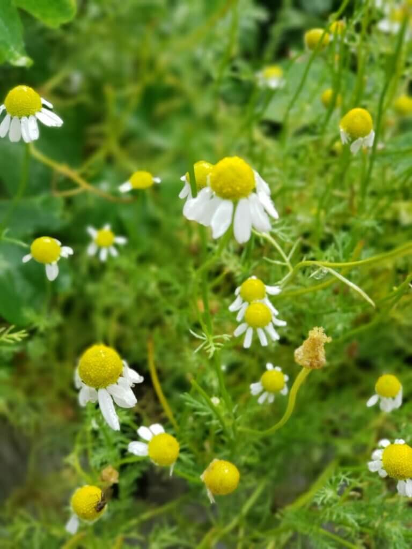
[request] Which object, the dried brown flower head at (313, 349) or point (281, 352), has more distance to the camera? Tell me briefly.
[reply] That's point (281, 352).
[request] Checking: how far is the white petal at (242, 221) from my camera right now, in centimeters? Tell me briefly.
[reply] Maybe 16.8 cm.
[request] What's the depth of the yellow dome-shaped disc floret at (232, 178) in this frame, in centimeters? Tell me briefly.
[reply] About 16.7 cm from the camera.
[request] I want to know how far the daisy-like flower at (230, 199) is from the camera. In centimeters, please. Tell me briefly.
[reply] Its depth is about 16.8 cm.
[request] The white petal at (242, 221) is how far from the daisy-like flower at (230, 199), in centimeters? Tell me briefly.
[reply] ~0.4 cm
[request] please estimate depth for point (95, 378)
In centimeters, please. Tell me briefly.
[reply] I'd estimate 18.3 cm.
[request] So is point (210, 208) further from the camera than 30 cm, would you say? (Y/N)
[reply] N
